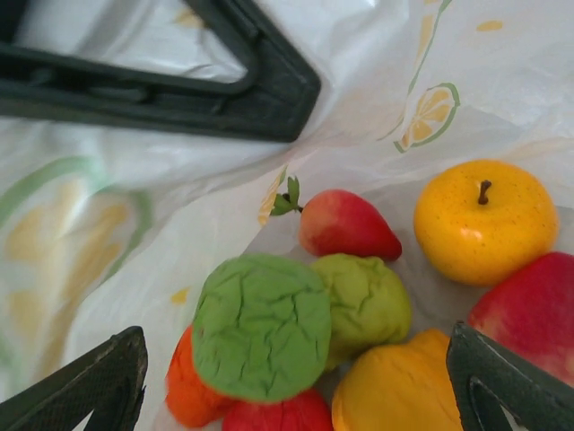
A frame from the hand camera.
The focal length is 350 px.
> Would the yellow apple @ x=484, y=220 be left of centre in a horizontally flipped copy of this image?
yes
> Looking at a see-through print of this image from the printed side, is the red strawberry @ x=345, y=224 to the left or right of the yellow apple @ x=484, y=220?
left
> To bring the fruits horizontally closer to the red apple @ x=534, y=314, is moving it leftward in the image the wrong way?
yes
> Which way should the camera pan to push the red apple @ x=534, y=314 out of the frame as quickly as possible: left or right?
left
